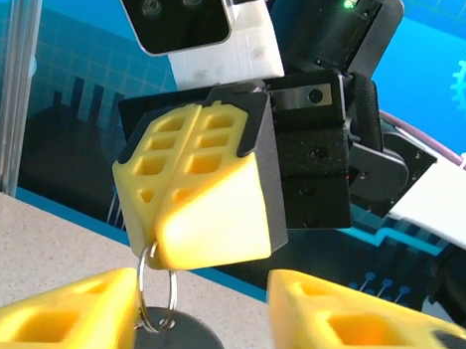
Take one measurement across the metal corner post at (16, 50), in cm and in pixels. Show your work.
Real span ≈ 4.8 cm
Edge pixels: (7, 49), (33, 52)
Apparent span = √((33 - 7)² + (52 - 49)²) = 26 px
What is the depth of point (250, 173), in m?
0.112
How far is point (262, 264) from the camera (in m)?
0.827
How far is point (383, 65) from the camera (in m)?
0.624
